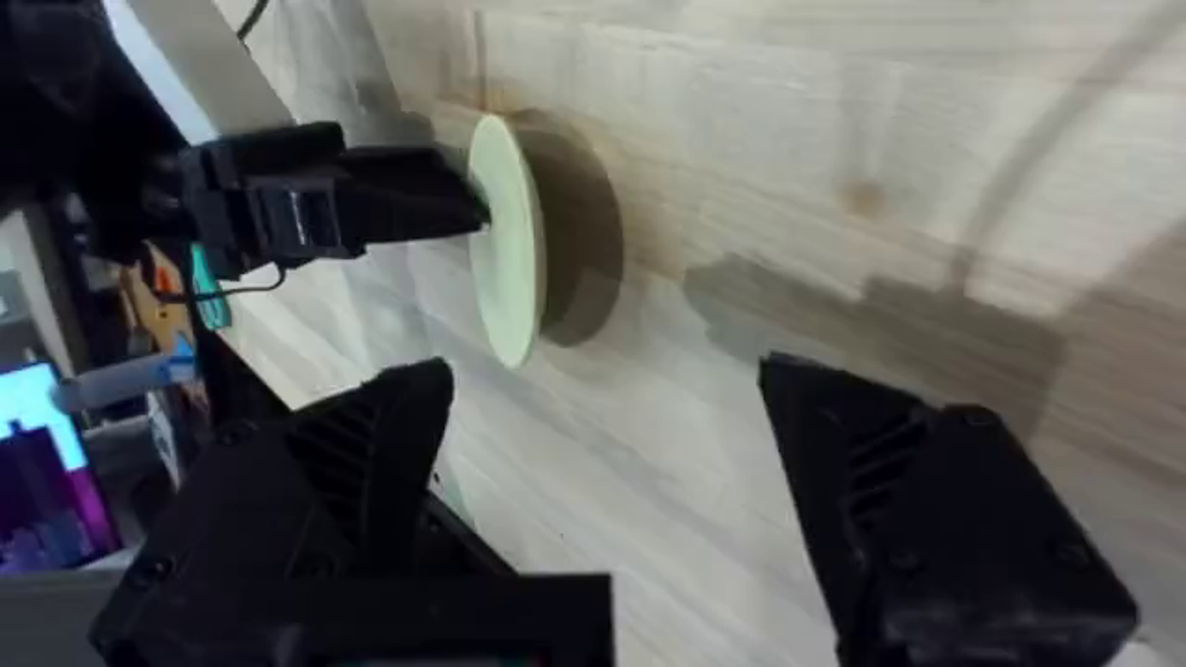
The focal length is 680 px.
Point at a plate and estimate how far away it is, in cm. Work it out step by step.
Pixel: (504, 239)
Opposite edges: (504, 119), (510, 367)
Size in pixels = √((510 − 504)² + (367 − 119)²) = 248 px
Actual size ≈ 11.3 cm
Distance from the camera = focal length × actual size / size in pixels = 680 × 11.3 / 248 = 31.0 cm
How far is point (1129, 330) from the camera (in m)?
0.17
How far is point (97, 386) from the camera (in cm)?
127.2
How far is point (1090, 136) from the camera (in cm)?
16.4
